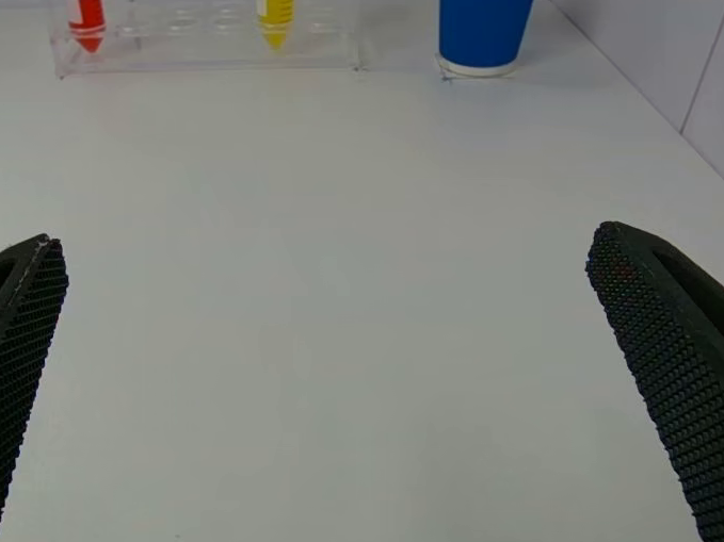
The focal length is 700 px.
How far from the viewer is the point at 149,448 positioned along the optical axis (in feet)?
0.828

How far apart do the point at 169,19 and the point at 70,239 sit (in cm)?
31.4

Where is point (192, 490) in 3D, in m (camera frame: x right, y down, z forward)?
(-0.061, 0.078, 0.240)

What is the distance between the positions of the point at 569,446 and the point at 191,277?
0.183 metres

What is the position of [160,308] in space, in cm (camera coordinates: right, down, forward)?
(-9.4, 1.7, 31.4)

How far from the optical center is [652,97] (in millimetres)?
506

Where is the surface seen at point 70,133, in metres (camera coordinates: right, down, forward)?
(-0.194, -0.092, 0.443)

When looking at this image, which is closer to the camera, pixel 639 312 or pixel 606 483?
pixel 639 312

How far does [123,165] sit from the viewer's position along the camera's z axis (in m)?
0.413

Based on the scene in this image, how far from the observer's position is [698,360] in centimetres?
9.6

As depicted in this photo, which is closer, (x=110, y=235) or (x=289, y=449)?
(x=289, y=449)

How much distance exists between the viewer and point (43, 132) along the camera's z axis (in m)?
0.441

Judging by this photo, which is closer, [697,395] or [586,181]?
[697,395]

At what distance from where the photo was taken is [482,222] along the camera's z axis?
0.382 meters

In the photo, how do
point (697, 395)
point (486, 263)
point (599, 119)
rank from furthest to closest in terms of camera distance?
point (599, 119), point (486, 263), point (697, 395)

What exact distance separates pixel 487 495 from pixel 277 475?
74mm

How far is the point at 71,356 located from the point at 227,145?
195 mm

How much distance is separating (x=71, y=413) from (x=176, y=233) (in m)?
0.125

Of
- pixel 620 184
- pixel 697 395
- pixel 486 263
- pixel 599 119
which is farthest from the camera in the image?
pixel 599 119

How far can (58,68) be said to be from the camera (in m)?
0.512

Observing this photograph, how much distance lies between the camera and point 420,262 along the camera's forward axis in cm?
35.1

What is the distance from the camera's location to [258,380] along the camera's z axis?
283 millimetres

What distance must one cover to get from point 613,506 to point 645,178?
23.5 cm
